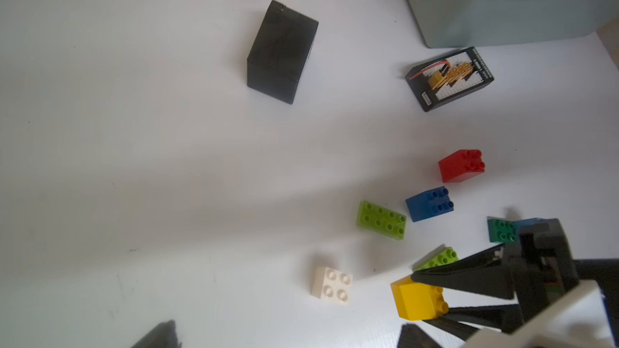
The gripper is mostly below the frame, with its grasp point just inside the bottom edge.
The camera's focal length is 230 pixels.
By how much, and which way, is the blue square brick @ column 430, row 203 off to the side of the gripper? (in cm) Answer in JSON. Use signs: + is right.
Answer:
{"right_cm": 17.7}
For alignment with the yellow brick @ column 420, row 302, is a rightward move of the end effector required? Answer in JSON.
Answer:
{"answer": true}
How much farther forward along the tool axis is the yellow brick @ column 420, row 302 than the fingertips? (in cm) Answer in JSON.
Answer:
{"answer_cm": 8.4}
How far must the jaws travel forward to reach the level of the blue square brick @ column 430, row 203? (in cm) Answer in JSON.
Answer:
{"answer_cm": 19.4}
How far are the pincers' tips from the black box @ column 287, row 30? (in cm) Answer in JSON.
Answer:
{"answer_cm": 32.8}
